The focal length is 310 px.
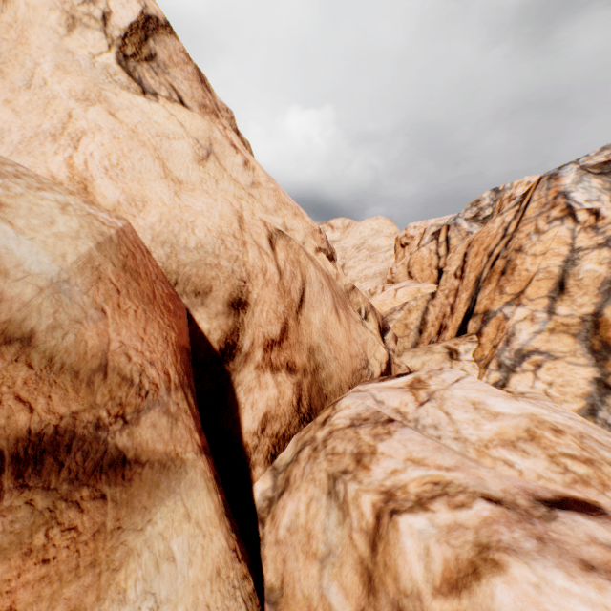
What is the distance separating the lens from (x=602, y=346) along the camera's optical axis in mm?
9266

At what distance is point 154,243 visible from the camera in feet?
16.2

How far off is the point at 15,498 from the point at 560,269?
14.7 metres

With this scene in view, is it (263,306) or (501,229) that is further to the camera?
(501,229)

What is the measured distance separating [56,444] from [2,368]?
71cm

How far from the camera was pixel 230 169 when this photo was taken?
306 inches

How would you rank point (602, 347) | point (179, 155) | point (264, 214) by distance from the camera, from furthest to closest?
point (602, 347) > point (264, 214) > point (179, 155)

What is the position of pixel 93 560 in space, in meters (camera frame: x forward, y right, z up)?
(2.40, -1.67, -2.01)

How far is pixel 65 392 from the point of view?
100 inches

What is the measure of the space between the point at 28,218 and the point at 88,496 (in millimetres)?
2343

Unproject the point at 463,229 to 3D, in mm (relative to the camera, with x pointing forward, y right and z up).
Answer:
(27109, 14021, 6735)

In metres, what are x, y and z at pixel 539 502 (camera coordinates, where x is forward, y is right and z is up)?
(2.54, 1.95, -1.64)

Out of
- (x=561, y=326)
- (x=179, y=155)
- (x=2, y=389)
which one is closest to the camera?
(x=2, y=389)

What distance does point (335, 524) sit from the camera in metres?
3.18

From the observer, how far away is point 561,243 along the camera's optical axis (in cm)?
1150

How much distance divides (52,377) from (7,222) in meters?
1.28

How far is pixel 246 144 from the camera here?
12.7 m

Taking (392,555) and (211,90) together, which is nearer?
(392,555)

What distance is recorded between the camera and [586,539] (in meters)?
2.19

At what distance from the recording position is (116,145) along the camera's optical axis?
5449 mm

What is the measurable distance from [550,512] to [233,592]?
2.86 meters

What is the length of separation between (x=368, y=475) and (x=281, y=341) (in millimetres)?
2786

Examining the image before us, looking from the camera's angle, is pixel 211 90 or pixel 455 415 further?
pixel 211 90
